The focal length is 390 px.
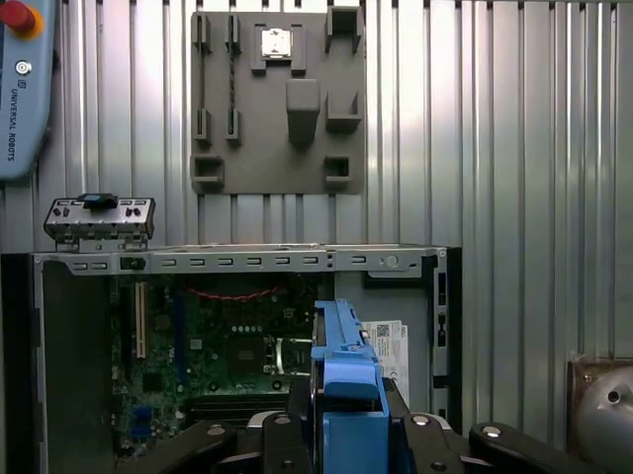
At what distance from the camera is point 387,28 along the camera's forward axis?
47.9 cm

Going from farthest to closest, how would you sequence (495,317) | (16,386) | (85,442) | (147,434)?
(495,317) → (147,434) → (85,442) → (16,386)

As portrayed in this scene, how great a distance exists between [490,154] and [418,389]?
0.312 meters

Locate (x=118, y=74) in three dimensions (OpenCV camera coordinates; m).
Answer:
(-0.240, -0.203, 0.468)

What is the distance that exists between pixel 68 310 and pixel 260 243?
20.8 centimetres

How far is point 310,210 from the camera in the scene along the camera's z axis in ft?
1.566

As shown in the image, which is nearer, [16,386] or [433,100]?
[16,386]

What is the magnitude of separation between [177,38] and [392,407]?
1.629ft

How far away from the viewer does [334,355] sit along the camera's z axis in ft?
0.486

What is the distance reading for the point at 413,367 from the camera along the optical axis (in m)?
0.325

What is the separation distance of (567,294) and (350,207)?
297 mm

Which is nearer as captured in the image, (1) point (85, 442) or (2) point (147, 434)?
(1) point (85, 442)

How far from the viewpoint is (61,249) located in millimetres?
347

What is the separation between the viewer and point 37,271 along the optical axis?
0.995ft

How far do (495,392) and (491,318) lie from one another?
9.4 cm

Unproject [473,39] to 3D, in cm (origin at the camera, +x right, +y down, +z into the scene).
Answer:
(19.5, -25.4, 48.3)

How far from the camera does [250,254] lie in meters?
0.304

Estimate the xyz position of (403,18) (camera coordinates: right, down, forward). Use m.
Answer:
(0.107, -0.278, 0.480)

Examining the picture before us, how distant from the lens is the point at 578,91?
1.605ft

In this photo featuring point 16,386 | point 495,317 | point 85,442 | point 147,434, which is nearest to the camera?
point 16,386

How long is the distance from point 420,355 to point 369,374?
21.2 centimetres

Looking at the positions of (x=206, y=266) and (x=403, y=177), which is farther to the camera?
(x=403, y=177)

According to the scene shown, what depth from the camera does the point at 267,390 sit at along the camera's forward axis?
0.460 meters
